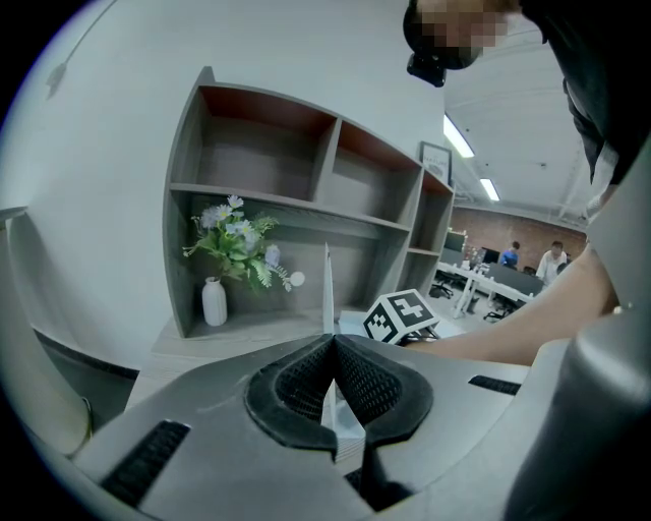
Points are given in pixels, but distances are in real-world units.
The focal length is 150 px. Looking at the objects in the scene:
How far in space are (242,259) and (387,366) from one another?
32.1 cm

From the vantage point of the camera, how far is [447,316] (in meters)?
2.043

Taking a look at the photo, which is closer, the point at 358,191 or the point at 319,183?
the point at 319,183

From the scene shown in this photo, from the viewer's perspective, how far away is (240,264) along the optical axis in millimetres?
297

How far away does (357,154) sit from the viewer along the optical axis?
1.438 ft

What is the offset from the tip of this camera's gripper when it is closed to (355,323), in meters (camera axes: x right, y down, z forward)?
(0.073, 0.147, 0.347)

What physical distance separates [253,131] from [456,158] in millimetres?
3818

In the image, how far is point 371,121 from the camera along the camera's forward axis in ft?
1.378

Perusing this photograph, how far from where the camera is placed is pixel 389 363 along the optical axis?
66 mm

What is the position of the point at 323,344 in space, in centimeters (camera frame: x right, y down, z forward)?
(-0.4, 5.6, 9.4)

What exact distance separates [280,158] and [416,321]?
46.2cm

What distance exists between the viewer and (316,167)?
354 mm

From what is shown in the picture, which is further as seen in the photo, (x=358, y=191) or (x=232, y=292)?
(x=358, y=191)

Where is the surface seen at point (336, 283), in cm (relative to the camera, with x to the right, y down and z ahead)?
(2.4, 8.9, 55.7)

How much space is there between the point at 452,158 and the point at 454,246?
2276mm

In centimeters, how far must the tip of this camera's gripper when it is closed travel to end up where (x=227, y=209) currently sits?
27.5

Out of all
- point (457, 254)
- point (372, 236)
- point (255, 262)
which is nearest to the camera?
point (255, 262)

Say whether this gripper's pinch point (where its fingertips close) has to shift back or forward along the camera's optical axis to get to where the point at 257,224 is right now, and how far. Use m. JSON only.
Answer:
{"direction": "forward", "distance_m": 0.185}

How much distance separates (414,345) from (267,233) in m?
0.411

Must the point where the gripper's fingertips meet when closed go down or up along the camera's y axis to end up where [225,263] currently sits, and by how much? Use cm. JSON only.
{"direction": "up", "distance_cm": 4.5}

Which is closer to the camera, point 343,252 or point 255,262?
point 255,262

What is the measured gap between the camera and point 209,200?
0.979 ft

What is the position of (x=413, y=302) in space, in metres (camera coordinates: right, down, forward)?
(0.116, 0.060, 0.193)

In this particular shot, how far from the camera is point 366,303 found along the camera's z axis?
0.625 metres

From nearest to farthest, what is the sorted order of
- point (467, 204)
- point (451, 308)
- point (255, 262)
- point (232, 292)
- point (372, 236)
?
point (255, 262), point (232, 292), point (372, 236), point (451, 308), point (467, 204)

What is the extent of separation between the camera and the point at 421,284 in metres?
0.656

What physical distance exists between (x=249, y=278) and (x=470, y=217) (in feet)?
19.472
